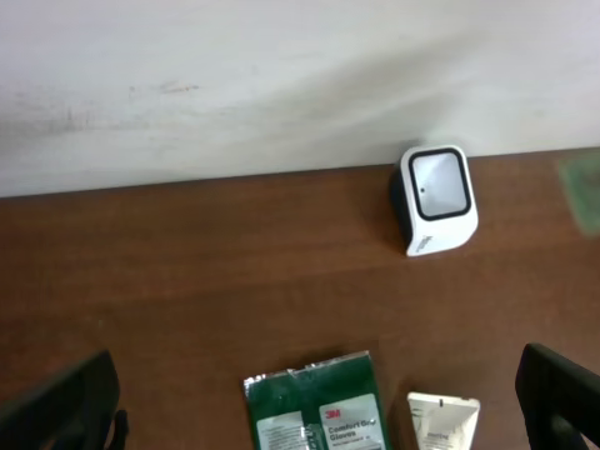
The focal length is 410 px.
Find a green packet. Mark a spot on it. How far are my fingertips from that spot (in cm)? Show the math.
Where the fingertips would meet: pixel (317, 370), depth ~ 9.5 cm
Green packet: pixel (314, 405), depth ~ 43.6 cm
Forward = object depth - fingertip depth = 43.6 - 9.5 = 34.1 cm
Right of the fingertips ~ -0.7 cm
Down from the fingertips ~ 15.9 cm
Total distance = sqrt(forward**2 + right**2 + down**2) = sqrt(34.1**2 + (-0.7)**2 + 15.9**2) = 37.6 cm
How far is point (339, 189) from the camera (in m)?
0.565
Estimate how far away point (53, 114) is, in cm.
38.8
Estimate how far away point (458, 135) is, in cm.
55.3
